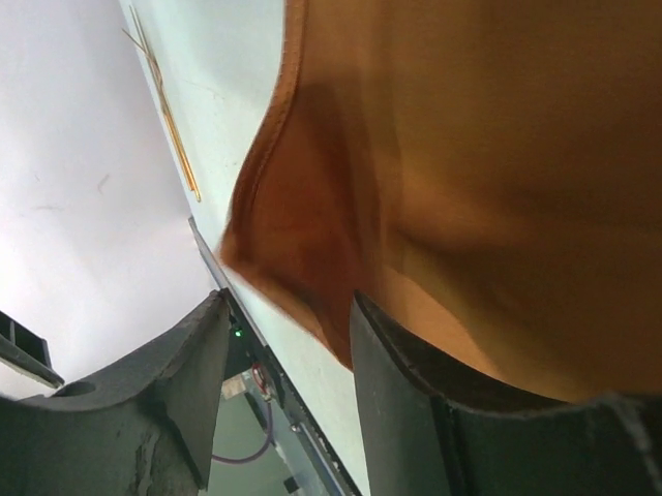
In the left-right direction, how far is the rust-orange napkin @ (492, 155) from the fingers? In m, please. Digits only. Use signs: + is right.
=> 0.042
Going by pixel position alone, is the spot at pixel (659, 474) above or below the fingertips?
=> below
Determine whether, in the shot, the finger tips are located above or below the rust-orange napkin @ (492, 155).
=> below
